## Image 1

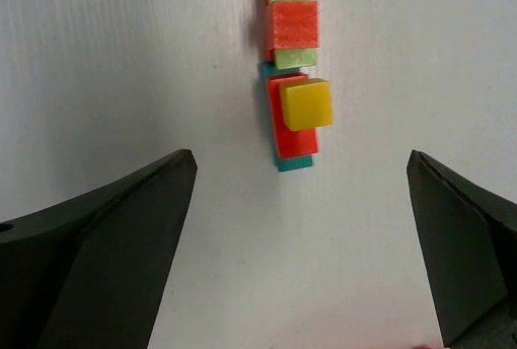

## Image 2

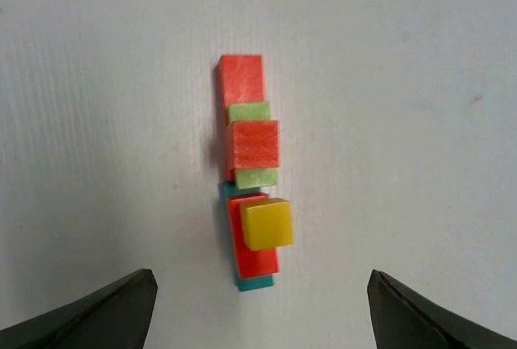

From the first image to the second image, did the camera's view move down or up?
Up
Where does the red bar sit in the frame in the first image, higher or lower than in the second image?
Higher
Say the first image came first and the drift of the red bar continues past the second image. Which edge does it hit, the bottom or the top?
The bottom
